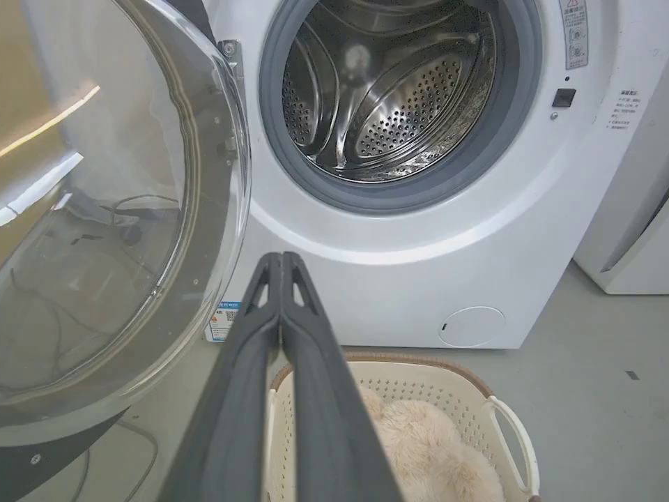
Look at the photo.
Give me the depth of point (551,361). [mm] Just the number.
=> 723
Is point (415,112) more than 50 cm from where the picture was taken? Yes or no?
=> Yes
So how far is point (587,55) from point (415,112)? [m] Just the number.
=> 0.37
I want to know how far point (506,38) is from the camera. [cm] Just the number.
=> 41
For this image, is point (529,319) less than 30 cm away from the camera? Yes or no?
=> No
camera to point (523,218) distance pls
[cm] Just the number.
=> 52
